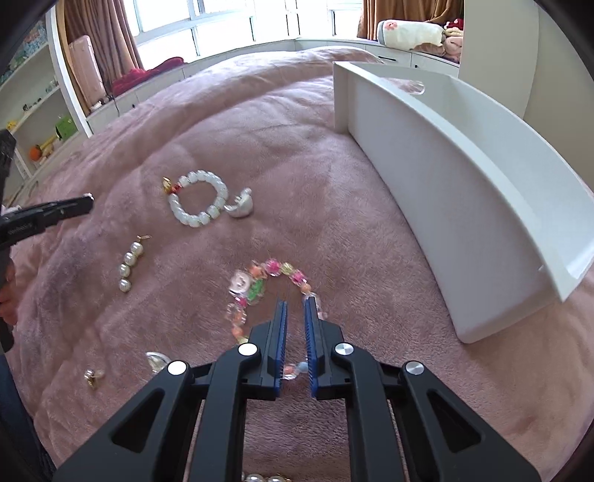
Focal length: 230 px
Which is closer: the surface at (153, 90), the surface at (162, 300)?
surface at (162, 300)

Which is closer: the surface at (256, 312), the surface at (433, 180)?
surface at (433, 180)

Which is closer: the surface at (452, 104), the surface at (304, 63)?
surface at (452, 104)

Less than 0.3m between the lens and the surface at (434, 275)?
yes

